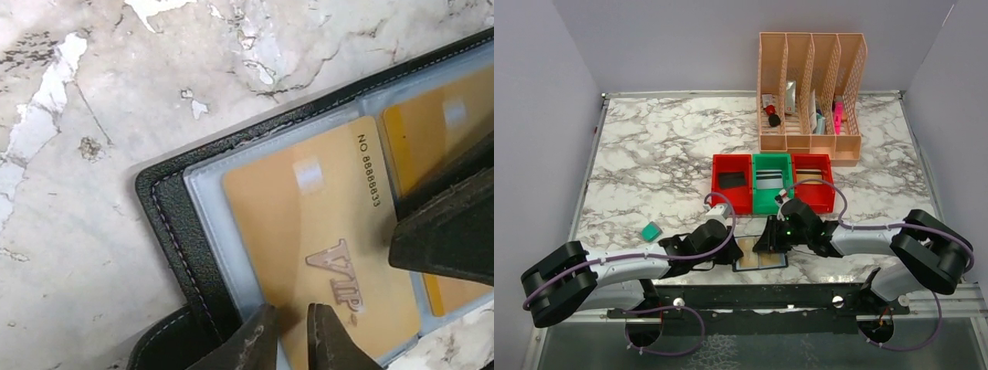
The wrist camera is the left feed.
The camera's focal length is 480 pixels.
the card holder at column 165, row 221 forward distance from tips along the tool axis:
9 mm
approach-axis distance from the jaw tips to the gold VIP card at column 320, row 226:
23 mm
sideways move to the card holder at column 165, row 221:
left: 34 mm
